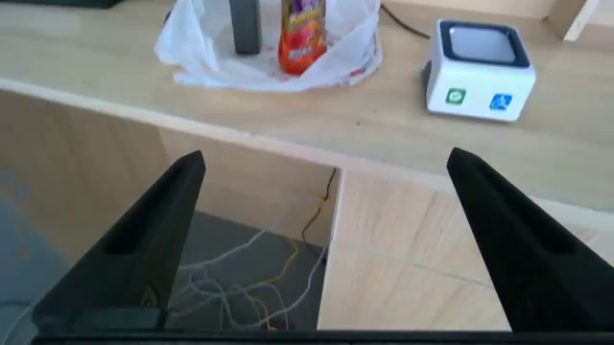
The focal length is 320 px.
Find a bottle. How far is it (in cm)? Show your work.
Pixel: (297, 57)
Endpoints: (281, 37), (324, 37)
Apparent size = 324 - 281 = 43 px
Real size ≈ 5.4 cm
Depth = focal length * real size / apparent size = 320 * 5.4 / 43 = 40.2 cm
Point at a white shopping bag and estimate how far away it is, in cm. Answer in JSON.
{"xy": [195, 46], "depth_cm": 35.9}
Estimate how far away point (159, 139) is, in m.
1.190
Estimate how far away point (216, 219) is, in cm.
141.6
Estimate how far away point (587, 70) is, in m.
0.444
